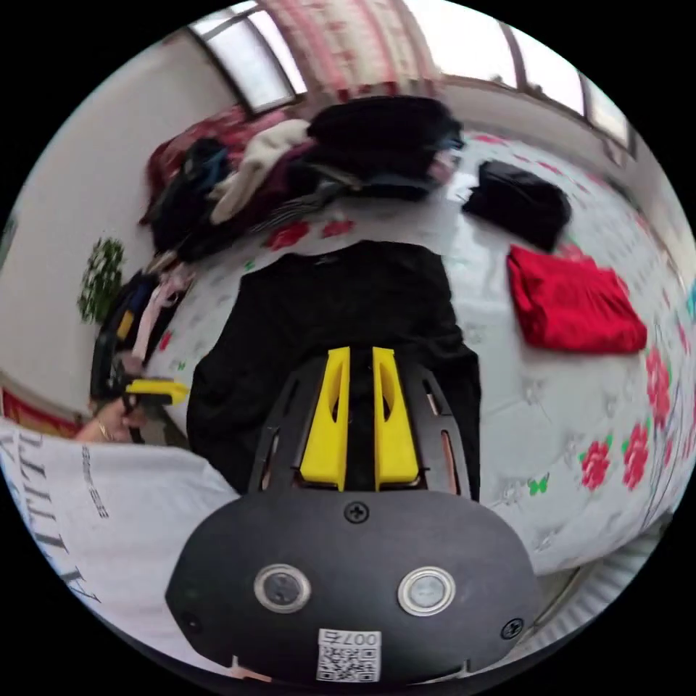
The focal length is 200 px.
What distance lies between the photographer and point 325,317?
1.136 ft

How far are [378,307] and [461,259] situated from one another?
189 millimetres

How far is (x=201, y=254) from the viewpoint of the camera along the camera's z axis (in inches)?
24.36

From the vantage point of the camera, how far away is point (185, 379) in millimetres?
416

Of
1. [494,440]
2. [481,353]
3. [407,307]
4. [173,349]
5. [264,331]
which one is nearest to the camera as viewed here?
[494,440]

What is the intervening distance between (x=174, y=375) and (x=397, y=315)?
57.8cm

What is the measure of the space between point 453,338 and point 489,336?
6.4 centimetres

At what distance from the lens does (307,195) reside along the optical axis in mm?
475

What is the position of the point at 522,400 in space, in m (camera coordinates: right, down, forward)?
(0.238, 0.062, 0.210)

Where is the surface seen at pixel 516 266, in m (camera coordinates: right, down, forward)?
(0.295, -0.152, 0.259)

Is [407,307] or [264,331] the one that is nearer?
[407,307]

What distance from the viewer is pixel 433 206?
393 millimetres

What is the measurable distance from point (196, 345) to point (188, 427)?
21.5cm

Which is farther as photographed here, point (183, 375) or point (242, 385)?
point (183, 375)

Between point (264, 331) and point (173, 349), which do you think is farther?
point (173, 349)

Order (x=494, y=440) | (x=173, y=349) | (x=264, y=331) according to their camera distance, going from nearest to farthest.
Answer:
(x=494, y=440), (x=264, y=331), (x=173, y=349)

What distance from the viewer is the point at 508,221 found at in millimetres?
294

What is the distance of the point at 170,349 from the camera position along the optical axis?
0.50 metres

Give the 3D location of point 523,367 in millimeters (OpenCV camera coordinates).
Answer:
(251, 19, 223)

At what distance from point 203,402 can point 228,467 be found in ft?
0.46

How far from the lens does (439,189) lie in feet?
1.37

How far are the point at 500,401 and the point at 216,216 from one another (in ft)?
2.69

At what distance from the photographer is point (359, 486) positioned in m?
0.23
